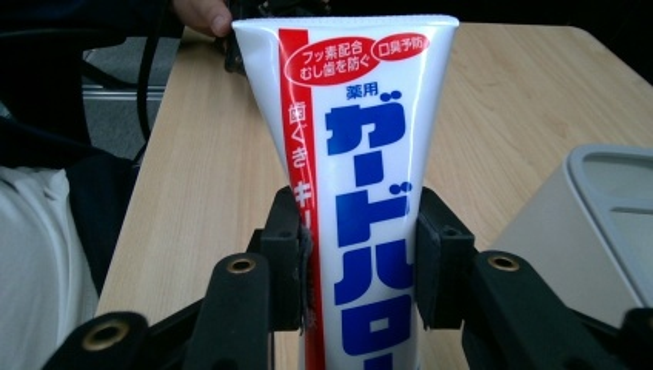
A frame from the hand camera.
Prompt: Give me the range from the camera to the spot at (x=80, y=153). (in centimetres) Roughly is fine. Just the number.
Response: 34

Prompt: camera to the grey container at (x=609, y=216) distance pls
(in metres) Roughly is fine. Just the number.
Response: 0.14

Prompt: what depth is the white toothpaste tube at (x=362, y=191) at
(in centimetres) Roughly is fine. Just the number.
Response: 8

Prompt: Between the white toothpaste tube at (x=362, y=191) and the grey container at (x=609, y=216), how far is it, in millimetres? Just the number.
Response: 128

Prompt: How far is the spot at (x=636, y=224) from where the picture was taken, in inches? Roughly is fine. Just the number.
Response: 6

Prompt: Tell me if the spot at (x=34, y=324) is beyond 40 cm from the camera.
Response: No

